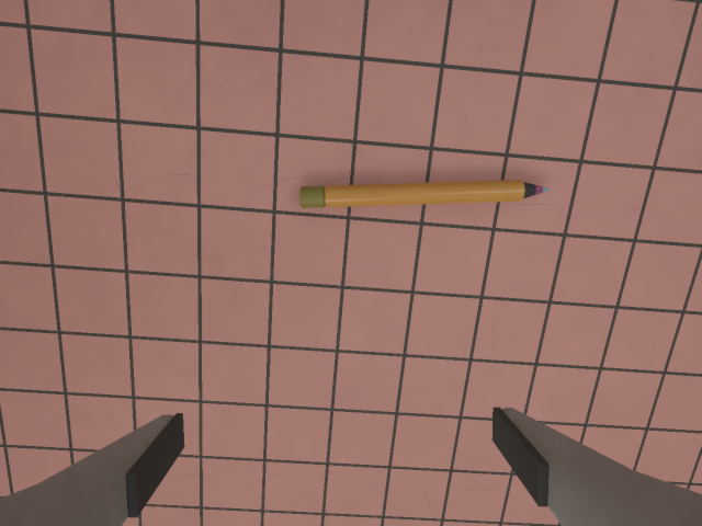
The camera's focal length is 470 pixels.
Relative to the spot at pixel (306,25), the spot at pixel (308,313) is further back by 47 mm.
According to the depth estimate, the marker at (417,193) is 263 mm from the camera.
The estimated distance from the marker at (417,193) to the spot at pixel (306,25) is 108 mm.
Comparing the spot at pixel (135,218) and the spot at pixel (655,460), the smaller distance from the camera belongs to the spot at pixel (135,218).
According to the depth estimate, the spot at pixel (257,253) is 284 mm from the camera.
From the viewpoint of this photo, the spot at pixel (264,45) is 251 mm away.
